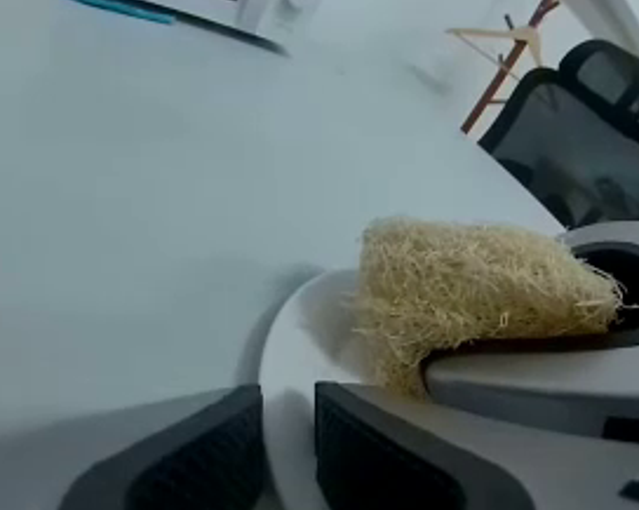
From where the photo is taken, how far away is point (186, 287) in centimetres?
13.5

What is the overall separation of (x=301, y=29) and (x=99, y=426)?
1.837ft

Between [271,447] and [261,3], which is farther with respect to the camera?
[261,3]

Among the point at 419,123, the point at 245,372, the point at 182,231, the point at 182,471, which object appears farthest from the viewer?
the point at 419,123

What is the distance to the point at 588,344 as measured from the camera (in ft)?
0.315

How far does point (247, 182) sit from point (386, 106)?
404mm

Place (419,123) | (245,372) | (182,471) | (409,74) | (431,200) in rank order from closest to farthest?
(182,471) < (245,372) < (431,200) < (419,123) < (409,74)

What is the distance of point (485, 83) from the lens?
122.4cm

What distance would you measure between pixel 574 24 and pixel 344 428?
1738mm

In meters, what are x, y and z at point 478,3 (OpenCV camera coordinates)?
(0.550, -0.819, 0.972)

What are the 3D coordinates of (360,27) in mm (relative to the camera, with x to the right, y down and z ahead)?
(136, -677, 935)

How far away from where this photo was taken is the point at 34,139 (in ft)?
0.470

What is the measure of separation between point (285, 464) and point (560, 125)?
99.2 centimetres

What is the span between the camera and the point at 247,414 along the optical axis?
94mm

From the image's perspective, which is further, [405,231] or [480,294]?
[405,231]

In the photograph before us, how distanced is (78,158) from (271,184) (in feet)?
0.368

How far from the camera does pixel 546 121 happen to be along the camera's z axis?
2.650 feet

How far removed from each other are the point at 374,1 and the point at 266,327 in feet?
3.579

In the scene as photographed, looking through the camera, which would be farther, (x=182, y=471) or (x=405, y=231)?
(x=405, y=231)

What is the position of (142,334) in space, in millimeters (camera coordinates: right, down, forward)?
(-60, 29, 112)

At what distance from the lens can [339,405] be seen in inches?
3.86

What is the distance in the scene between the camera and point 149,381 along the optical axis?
0.103 meters

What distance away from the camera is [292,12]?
0.450 m
